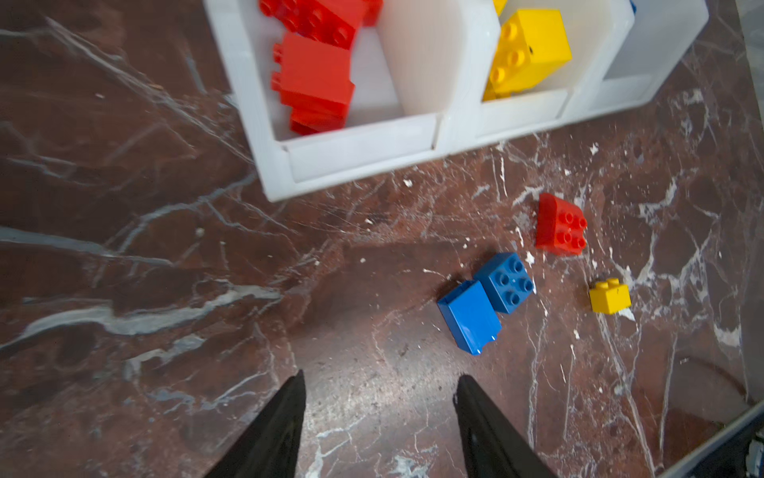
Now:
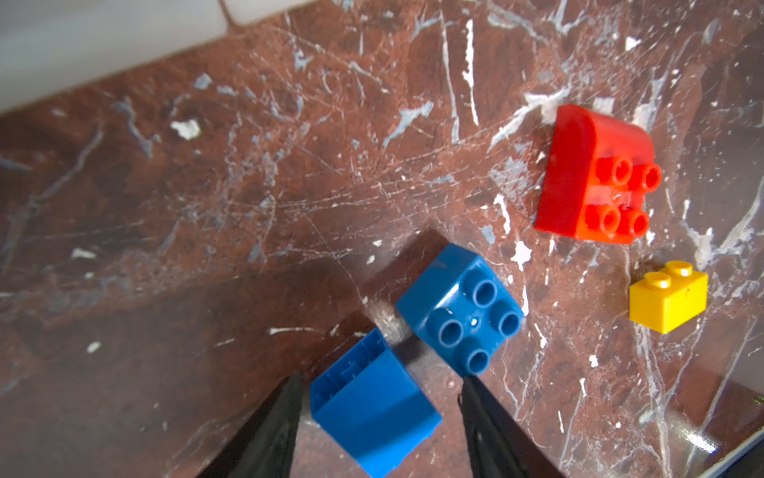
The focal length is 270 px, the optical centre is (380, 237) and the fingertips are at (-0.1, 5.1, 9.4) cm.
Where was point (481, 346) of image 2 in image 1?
[517, 292]
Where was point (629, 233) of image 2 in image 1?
[578, 247]
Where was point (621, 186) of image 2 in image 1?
[570, 224]
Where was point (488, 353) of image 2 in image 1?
[520, 297]
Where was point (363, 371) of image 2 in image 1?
[468, 288]
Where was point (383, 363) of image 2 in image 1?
[474, 288]
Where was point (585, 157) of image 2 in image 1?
[553, 212]
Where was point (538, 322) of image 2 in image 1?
[542, 299]
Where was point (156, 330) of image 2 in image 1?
[384, 258]
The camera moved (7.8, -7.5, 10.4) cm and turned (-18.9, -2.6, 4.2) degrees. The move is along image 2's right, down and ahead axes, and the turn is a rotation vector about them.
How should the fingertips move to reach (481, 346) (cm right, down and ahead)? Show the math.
In image 1: (517, 292)
Lens distortion: small
Corrected for the turn = (517, 292) rotated by (18.9, 2.6, -4.2) degrees = (532, 191)
Parallax in y = 191 − 346 = -155 px
Pixels from centre = 191 − 237 = -46 px
Depth = (focal length × move down − pixels from centre × move ahead) ÷ parallax = (270 × (-7.5) − (-46) × 10.4) ÷ (-155) = (-2025 − (-478.4)) ÷ (-155) = -1546.6 ÷ (-155) = 10.0 cm
Right of the camera ≈ 3.7 cm
Down from the camera ≈ 3.8 cm
From the fingertips = (right, down, depth) − fingertips = (3.7, 3.8, 10.0) − (-0.1, 5.1, 9.4) = (3.8, -1.3, 0.6) cm
Between the fingers? maybe
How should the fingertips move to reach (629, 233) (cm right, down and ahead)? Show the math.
In image 1: (578, 247)
Lens distortion: small
Corrected for the turn = (578, 247) rotated by (18.9, 2.6, -4.2) degrees = (606, 137)
Parallax in y = 137 − 233 = -96 px
Pixels from centre = 137 − 237 = -100 px
Depth = (focal length × move down − pixels from centre × move ahead) ÷ parallax = (270 × (-7.5) − (-100) × 10.4) ÷ (-96) = (-2025 − (-1040)) ÷ (-96) = -985 ÷ (-96) = 10.3 cm
Right of the camera = (x − centre x) × depth ÷ focal length = (629 − 380) × 10.3 ÷ 270 = 9.5 cm
Down from the camera = (y − centre y) × depth ÷ focal length = (233 − 237) × 10.3 ÷ 270 = -0.2 cm
From the fingertips = (right, down, depth) − fingertips = (9.5, -0.2, 10.3) − (-0.1, 5.1, 9.4) = (9.6, -5.3, 0.9) cm
Between the fingers? no
